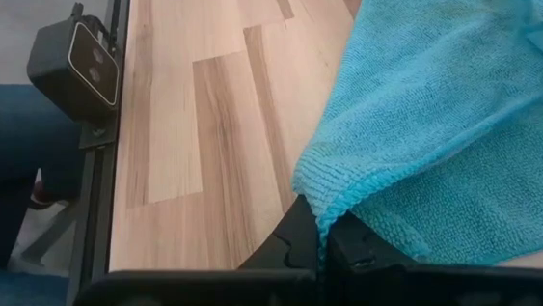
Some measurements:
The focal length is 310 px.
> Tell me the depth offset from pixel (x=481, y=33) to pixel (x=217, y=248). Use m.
Something like -0.04m.
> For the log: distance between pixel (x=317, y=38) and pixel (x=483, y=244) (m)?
About 0.18m.
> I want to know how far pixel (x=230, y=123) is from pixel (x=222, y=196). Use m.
0.05m
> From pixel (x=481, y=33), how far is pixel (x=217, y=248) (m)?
I'd say 0.22m.
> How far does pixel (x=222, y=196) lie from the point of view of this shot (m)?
Around 0.18m.
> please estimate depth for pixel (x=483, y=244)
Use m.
The camera is 0.15m from pixel (x=483, y=244).
